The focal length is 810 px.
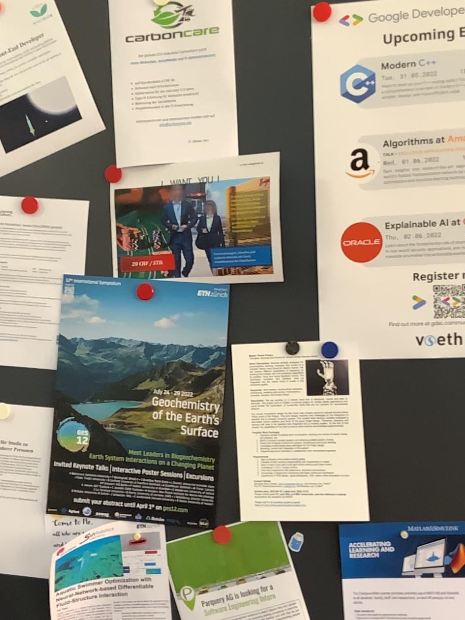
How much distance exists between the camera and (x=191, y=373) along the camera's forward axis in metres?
1.37

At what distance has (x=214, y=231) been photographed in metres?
1.34

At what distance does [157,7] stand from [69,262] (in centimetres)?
46

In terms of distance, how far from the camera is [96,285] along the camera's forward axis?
4.56ft

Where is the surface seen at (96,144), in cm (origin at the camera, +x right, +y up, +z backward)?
(-23, 28, -139)

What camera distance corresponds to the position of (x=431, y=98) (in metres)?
1.33

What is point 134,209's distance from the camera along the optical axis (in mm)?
1376

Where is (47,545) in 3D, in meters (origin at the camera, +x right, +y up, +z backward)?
(-0.32, -0.41, -1.39)

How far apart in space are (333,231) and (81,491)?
61 cm

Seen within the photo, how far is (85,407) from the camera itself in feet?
4.55

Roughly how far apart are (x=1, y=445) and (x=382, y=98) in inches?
34.4

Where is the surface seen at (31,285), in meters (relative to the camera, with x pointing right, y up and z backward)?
(-0.35, 0.04, -1.40)

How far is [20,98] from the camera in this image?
1.40m

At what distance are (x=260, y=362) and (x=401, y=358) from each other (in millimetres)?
229

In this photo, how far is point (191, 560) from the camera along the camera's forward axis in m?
1.36

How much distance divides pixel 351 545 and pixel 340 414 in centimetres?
21

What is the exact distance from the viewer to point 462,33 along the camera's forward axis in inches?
52.0
